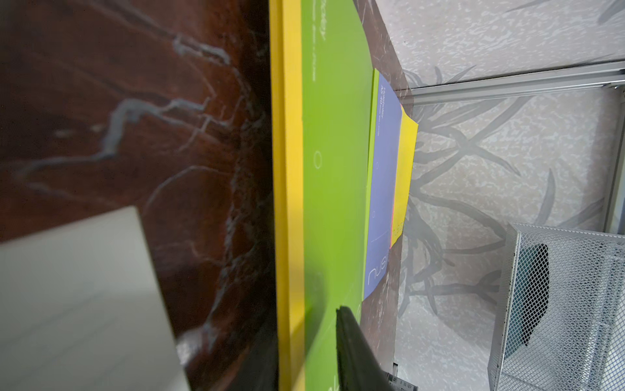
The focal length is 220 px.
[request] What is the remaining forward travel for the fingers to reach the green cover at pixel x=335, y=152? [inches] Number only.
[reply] 2.0
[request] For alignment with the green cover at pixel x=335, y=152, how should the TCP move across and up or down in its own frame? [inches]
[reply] right by 0.5, up by 2.2
